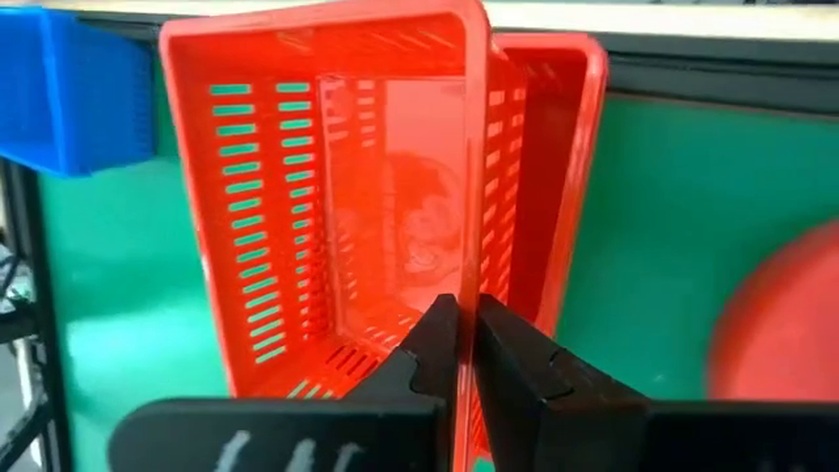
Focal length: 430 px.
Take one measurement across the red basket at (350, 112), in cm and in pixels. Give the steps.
Real size ≈ 13.3 cm
Edge pixels: (186, 177), (569, 256)
Size in pixels = √((569 − 186)² + (256 − 177)²) = 391 px
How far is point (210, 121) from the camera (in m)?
0.147
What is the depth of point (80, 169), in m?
0.312
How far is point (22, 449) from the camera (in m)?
0.583
